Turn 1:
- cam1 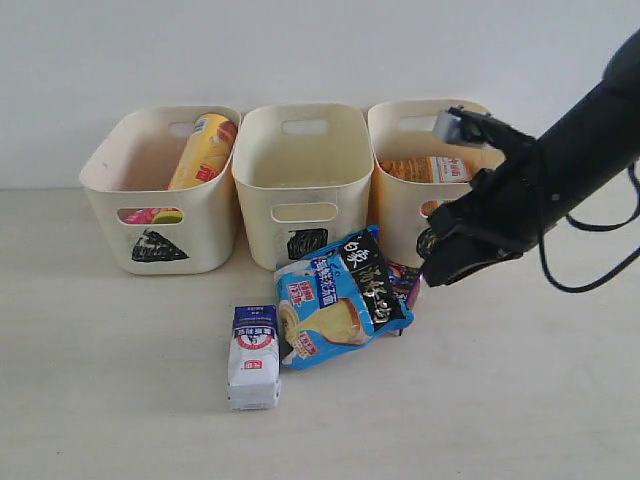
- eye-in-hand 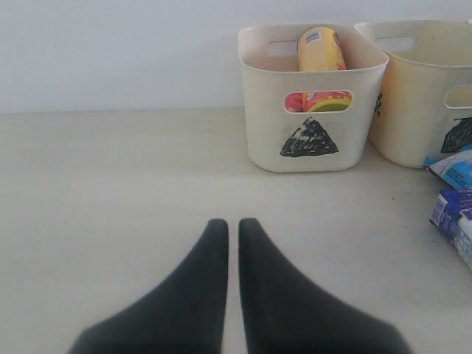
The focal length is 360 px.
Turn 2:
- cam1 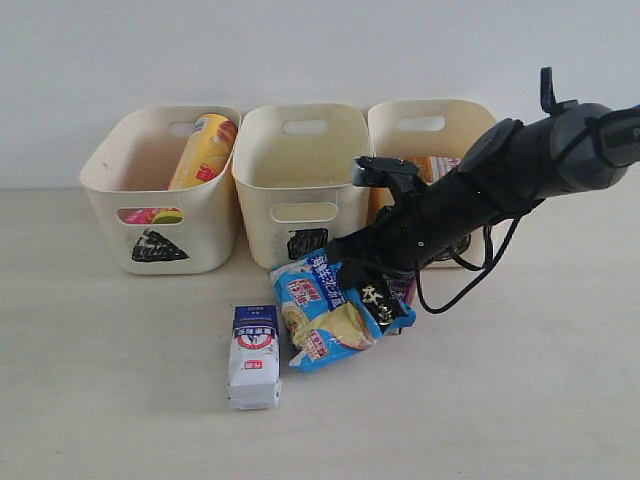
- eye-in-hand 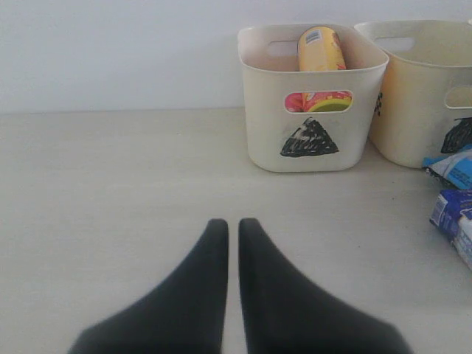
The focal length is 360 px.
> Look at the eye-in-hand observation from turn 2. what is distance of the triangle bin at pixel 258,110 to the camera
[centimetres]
Its depth is about 44.6 cm.
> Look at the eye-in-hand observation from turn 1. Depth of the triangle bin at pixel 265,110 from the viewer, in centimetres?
43.8 cm or so.
